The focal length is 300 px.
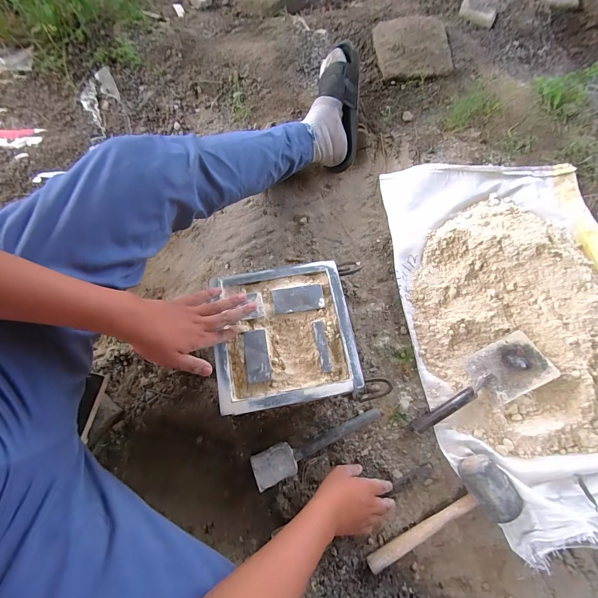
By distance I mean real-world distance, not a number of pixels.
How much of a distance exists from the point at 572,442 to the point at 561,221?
0.512 meters

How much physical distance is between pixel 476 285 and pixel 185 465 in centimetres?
72.6

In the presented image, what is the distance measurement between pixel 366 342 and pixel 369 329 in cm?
3.0

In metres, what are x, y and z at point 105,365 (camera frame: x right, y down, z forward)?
(-0.386, 0.132, 0.605)

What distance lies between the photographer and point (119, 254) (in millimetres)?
441

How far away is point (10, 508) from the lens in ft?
1.050

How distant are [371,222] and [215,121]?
0.517m

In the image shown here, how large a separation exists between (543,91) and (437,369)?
0.832 m

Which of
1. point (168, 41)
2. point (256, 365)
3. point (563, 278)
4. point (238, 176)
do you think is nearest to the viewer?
point (256, 365)

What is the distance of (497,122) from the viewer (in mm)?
840

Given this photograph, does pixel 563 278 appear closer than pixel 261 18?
Yes

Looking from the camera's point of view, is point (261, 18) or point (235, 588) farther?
point (261, 18)

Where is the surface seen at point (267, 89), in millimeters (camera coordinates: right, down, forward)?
(-87, -588, 849)

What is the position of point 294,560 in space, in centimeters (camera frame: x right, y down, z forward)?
(-0.5, 31.8, 36.8)

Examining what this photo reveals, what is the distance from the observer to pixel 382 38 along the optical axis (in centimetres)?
88.4

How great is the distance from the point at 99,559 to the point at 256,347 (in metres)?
0.313

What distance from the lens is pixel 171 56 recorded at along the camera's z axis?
33.25 inches

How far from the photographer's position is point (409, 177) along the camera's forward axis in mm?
754

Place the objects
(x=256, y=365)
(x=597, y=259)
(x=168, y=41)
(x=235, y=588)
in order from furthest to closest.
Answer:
(x=168, y=41)
(x=597, y=259)
(x=256, y=365)
(x=235, y=588)

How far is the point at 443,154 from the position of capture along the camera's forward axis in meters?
0.823

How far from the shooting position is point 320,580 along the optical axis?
53.7cm

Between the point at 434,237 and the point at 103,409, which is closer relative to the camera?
the point at 103,409

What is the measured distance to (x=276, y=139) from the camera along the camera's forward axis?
0.645m
